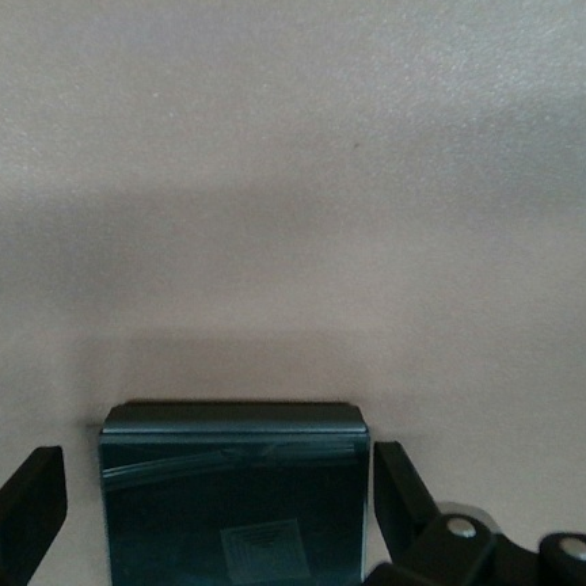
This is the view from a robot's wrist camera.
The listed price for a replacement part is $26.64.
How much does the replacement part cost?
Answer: $26.64
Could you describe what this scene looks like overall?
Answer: A dark, glossy rectangular object sits at the bottom of the view, partly cut off by the edge, with black gripper fingers on either side. The rest of the view is a plain, pale greyish-beige surface with soft shadows and a slight sheen.
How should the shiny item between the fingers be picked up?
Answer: Grip its sides gently to avoid scratching it.
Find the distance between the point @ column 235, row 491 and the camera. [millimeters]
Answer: 136
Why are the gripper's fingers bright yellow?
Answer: They aren't yellow; they're black.
